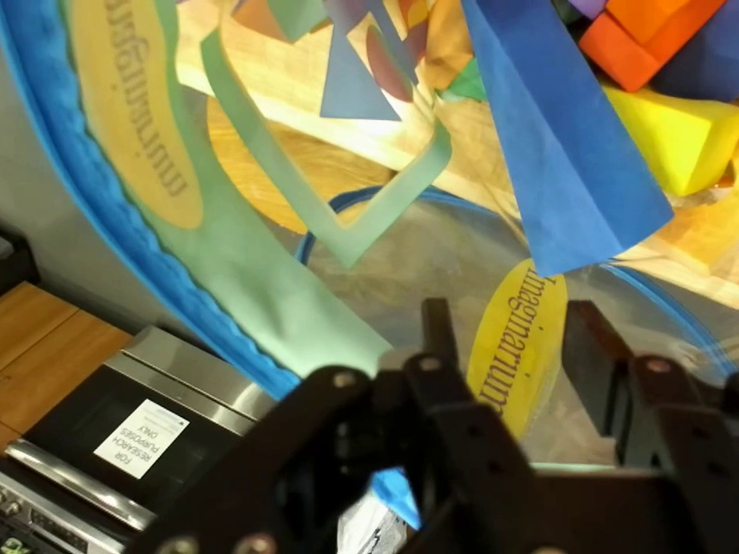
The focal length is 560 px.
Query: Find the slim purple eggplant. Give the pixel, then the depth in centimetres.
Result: Not visible
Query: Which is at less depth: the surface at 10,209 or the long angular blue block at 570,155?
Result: The long angular blue block at 570,155
